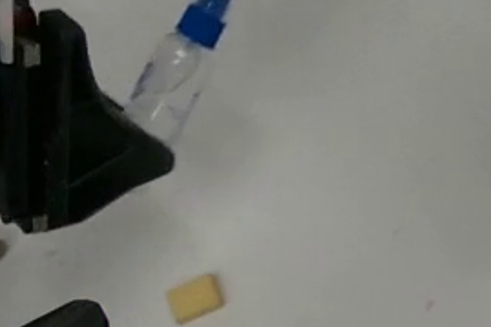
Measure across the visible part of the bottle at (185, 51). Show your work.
True size ≈ 2.5 cm
Opposite edges: (164, 40), (209, 63)
Apparent size = sqrt((209 - 164)^2 + (63 - 40)^2) = 51 px
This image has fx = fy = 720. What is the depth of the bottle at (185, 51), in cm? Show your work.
Depth = focal length * true size / apparent size = 720 * 2.5 / 51 = 35.3 cm
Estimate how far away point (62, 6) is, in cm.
58.9
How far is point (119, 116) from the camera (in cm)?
32.5
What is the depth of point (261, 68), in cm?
52.4
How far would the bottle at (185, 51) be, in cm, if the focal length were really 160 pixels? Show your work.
Depth = focal length * true size / apparent size = 160 * 2.5 / 51 = 7.8 cm
